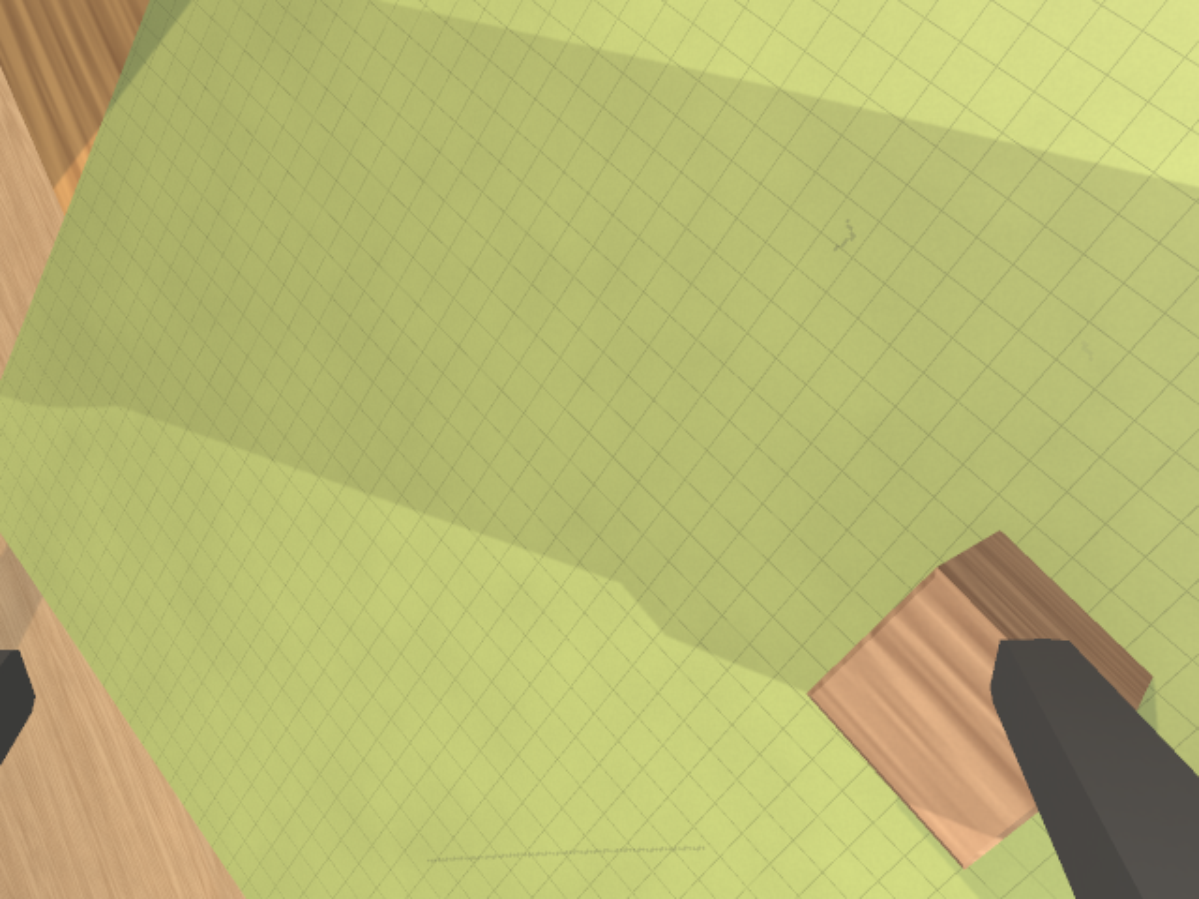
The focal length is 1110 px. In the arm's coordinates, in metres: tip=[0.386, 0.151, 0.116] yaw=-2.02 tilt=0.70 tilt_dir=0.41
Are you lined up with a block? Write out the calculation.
Block: at (943, 692)
Where the gripper would land if it went straight down: (876, 521)
Gap right in the picture ~ 0.026 m
Gap up in the picture ~ -0.019 m
Picture right, in the arm's axes = (cos(yaw), sin(yaw)) = (cos(-2.02), sin(-2.02)) = (-0.434, -0.901)
Picture up, in the arm's axes = (-sin(yaw), cos(yaw)) = (0.901, -0.434)
Move = gap right * picture right + gap up * picture up = 0.026 * (-0.434, -0.901) + (-0.019) * (0.901, -0.434) = (-0.028, -0.015) m
New position = tip + move = (0.386, 0.151) + (-0.028, -0.015) = (0.358, 0.136) m
Distance to move = sqrt((-0.028)**2 + (-0.015)**2) = 0.032 m
Lined up (within 0.02 m)? 0.032 >= 0.02, so no
